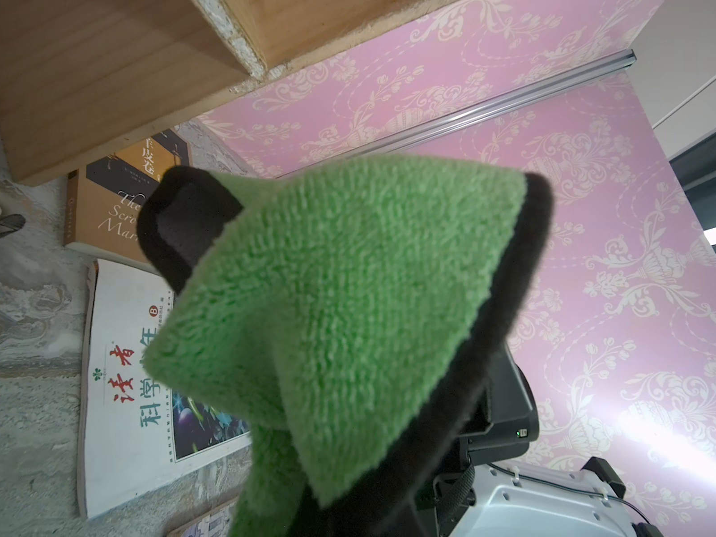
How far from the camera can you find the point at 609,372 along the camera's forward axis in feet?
2.212

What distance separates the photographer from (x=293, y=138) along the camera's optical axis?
0.705m

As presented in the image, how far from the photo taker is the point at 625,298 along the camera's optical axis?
2.251 ft

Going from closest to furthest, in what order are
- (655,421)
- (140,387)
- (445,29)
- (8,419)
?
1. (8,419)
2. (140,387)
3. (445,29)
4. (655,421)

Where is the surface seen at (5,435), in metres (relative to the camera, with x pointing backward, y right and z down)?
(-0.187, -0.220, 0.097)

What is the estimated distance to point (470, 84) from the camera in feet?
2.315

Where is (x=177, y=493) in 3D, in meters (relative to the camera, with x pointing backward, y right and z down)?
(-0.290, -0.174, 0.202)

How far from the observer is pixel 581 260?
71.5 centimetres

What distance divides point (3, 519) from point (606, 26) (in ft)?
3.593

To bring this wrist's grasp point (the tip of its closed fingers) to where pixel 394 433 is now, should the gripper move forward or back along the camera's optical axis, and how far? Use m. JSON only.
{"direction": "back", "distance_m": 0.040}

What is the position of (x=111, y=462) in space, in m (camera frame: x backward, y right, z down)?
(-0.237, -0.194, 0.143)

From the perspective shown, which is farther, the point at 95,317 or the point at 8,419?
the point at 95,317

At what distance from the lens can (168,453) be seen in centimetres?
28.8

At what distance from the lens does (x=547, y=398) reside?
0.693 metres

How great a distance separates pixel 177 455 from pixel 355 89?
2.104ft

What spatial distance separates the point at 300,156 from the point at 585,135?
718 mm

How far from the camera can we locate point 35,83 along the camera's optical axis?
0.226 metres

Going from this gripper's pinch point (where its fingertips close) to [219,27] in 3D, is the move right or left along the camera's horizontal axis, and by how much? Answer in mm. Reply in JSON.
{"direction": "left", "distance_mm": 75}

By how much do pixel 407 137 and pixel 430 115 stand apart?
2.94 inches

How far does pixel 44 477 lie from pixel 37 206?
19.0 cm

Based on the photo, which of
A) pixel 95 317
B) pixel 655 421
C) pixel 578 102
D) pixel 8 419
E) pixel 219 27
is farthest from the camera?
pixel 578 102

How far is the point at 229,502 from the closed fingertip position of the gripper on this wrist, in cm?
35.4

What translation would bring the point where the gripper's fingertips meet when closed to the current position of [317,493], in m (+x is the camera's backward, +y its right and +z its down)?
(0.037, -0.007, -0.008)

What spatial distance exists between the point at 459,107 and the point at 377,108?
239mm

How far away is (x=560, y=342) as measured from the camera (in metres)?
0.702

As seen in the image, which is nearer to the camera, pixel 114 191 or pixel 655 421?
pixel 114 191
